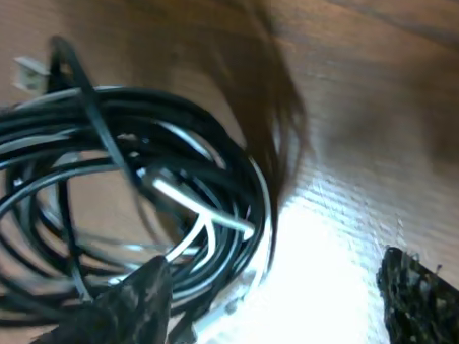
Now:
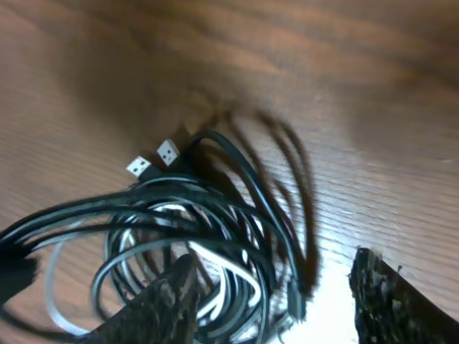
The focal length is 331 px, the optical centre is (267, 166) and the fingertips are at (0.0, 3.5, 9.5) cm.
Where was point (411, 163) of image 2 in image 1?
[430, 168]
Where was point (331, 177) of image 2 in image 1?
[329, 174]
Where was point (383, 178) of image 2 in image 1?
[392, 181]
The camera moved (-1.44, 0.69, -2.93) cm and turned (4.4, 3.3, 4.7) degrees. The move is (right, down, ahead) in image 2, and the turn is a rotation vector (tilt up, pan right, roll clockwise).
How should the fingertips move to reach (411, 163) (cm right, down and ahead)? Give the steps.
Same point in image 1: (430, 168)
Lens distortion: small
Without the rotation = (430, 168) rotated by (-4.4, -3.3, -4.7) degrees = (408, 181)
Disparity in y = 181 − 163 = 18 px
Pixels from centre = 181 − 166 = 15 px
Depth = (focal length × move down − pixels from centre × move ahead) ÷ disparity = (331 × 0.69 − 15 × (-2.93)) ÷ 18 = (228.39 − (-43.95)) ÷ 18 = 272.34 ÷ 18 = 15.1 cm
Right of the camera = (x − centre x) × depth ÷ focal length = (411 − 267) × 15.1 ÷ 331 = 6.6 cm
Down from the camera = (y − centre y) × depth ÷ focal length = (163 − 166) × 15.1 ÷ 331 = -0.1 cm
From the fingertips = (right, down, depth) − fingertips = (6.6, -0.1, 15.1) − (0.0, 3.5, 9.5) = (6.6, -3.6, 5.6) cm
Between the fingers? no
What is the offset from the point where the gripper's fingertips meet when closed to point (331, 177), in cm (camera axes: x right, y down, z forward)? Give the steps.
Same point in image 1: (329, 174)
Lens distortion: small
Without the rotation = (329, 174) rotated by (-4.4, -3.3, -4.7) degrees = (311, 195)
Disparity in x = 311 − 331 = -20 px
Pixels from centre = 311 − 267 = 44 px
Depth = (focal length × move right − pixels from centre × move ahead) ÷ disparity = (331 × (-1.44) − 44 × (-2.93)) ÷ (-20) = (-476.64 − (-128.92)) ÷ (-20) = -347.72 ÷ (-20) = 17.4 cm
Right of the camera = (x − centre x) × depth ÷ focal length = (331 − 267) × 17.4 ÷ 331 = 3.4 cm
Down from the camera = (y − centre y) × depth ÷ focal length = (177 − 166) × 17.4 ÷ 331 = 0.6 cm
From the fingertips = (right, down, depth) − fingertips = (3.4, 0.6, 17.4) − (0.0, 3.5, 9.5) = (3.4, -2.9, 7.9) cm
Between the fingers? no
